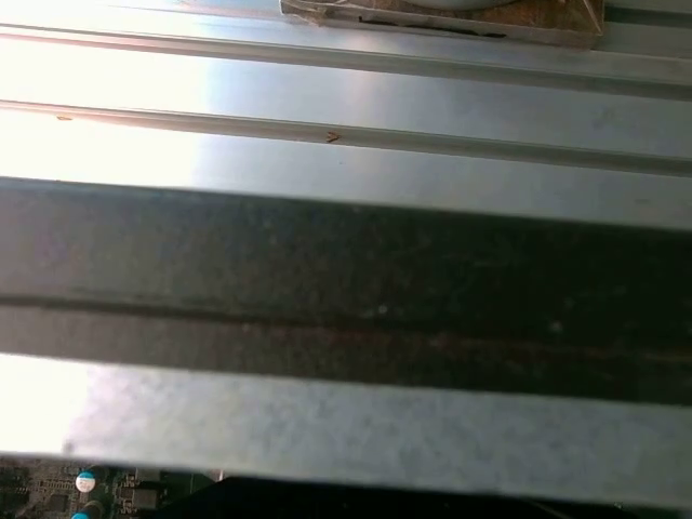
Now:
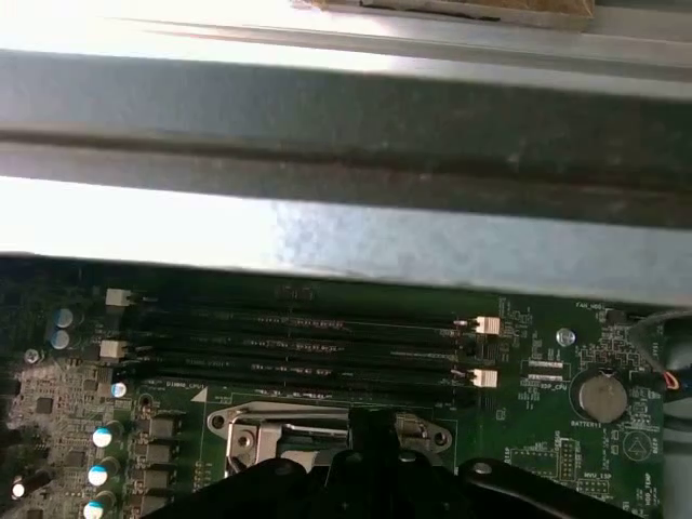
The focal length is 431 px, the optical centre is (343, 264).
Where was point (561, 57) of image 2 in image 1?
[569, 76]
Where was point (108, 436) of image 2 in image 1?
[91, 480]
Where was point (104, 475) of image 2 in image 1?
out of view
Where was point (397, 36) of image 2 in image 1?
[398, 53]
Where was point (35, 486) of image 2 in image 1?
out of view
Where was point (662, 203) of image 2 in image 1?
out of view
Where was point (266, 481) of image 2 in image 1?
on the gripper
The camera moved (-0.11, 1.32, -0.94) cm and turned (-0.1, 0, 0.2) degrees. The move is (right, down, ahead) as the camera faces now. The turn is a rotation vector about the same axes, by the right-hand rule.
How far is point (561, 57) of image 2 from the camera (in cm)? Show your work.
Match in image 1: (569, 76)
Lens distortion: small
Without the rotation = (569, 76) rotated by (0.1, 0, -0.2) degrees = (569, 74)
Shift in y = 74 - 57 = 17 px
Pixels from centre = 74 - 264 = -190 px
Depth = (focal length * move down - pixels from centre * move ahead) / shift = (431 * 1.32 - (-190) * (-0.94)) / 17 = (568.92 - 178.6) / 17 = 390.32 / 17 = 23.0 cm
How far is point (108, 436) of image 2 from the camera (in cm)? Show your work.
Match in image 1: (91, 480)
Lens distortion: small
Without the rotation = (91, 480) rotated by (0.1, 0, -0.2) degrees = (92, 480)
Shift in y = 480 - 436 = 44 px
Pixels from centre = 480 - 264 = 216 px
Depth = (focal length * move down - pixels from centre * move ahead) / shift = (431 * 1.32 - 216 * (-0.94)) / 44 = (568.92 - (-203.04)) / 44 = 771.96 / 44 = 17.5 cm
